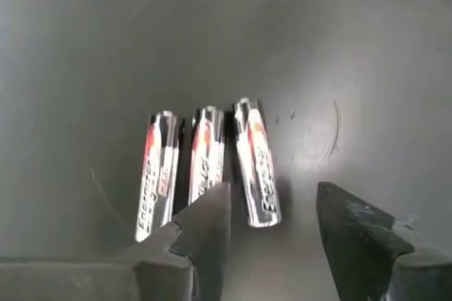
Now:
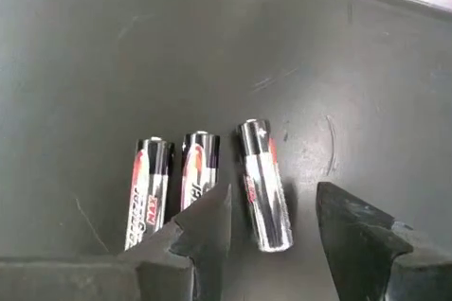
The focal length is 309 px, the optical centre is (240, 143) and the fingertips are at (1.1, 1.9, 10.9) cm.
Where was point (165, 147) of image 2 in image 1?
[176, 121]
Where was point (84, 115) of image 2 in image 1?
[98, 86]
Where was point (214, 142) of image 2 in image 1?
[223, 117]
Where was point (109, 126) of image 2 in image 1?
[123, 97]
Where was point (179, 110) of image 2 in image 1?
[191, 82]
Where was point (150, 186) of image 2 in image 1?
[161, 159]
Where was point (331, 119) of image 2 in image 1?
[336, 99]
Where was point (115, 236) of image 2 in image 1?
[129, 205]
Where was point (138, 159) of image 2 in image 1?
[151, 132]
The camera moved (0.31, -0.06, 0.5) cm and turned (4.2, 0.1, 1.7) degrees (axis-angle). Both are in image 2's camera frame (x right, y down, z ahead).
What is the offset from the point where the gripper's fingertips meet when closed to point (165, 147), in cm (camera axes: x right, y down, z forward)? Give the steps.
Same point in image 1: (176, 121)
Lens distortion: small
Without the rotation = (176, 121) rotated by (-4.2, -0.1, -1.7) degrees = (175, 146)
Parallax in x = 175 - 165 = 10 px
Pixels from centre = 175 - 240 = -65 px
Depth = (focal length * move right - pixels from centre * move ahead) / parallax = (309 * 0.31 - (-65) * 0.5) / 10 = (95.79 - (-32.5)) / 10 = 128.29 / 10 = 12.8 cm
Right of the camera = (x - centre x) * depth / focal length = (165 - 240) * 12.8 / 309 = -3.1 cm
Down from the camera = (y - centre y) * depth / focal length = (147 - 143) * 12.8 / 309 = 0.2 cm
Offset = (right, down, depth) - fingertips = (-3.1, 0.2, 12.8) - (1.1, 1.9, 10.9) = (-4.2, -1.7, 1.9) cm
Would the fingertips close on that exact spot? no
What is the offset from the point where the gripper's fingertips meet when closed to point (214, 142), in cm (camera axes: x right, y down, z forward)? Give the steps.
Same point in image 1: (223, 117)
Lens distortion: small
Without the rotation = (223, 117) rotated by (-4.2, -0.1, -1.7) degrees = (222, 140)
Parallax in x = 222 - 214 = 8 px, too small to triangulate
Depth ~ 11.9 cm
Right of the camera = (x - centre x) * depth / focal length = (214 - 240) * 11.9 / 309 = -1.0 cm
Down from the camera = (y - centre y) * depth / focal length = (142 - 143) * 11.9 / 309 = 0.0 cm
Offset = (right, down, depth) - fingertips = (-1.0, 0.0, 11.9) - (1.1, 1.9, 10.9) = (-2.1, -1.9, 1.0) cm
Would the fingertips close on that exact spot? no
